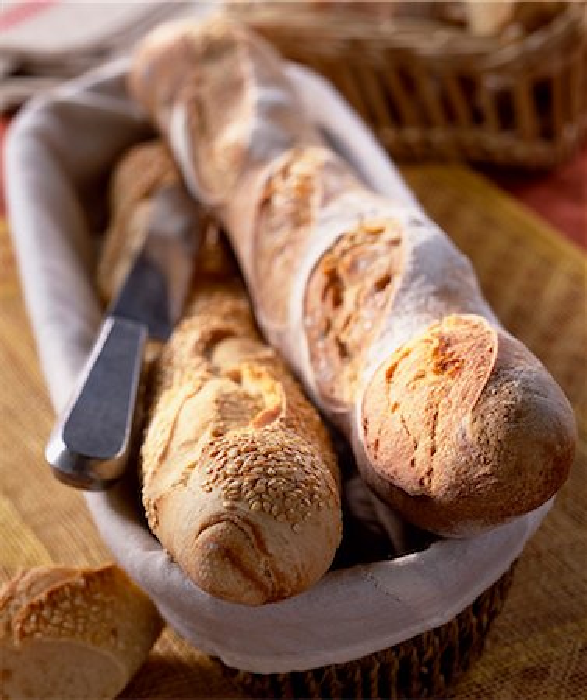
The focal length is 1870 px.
check: width of the bread basket near (357, 598) < 16 in? True or false? Answer: true
How much is the width of the knife (inches)? Answer: To grasp the knife, the gripper must open about 0.8 in.
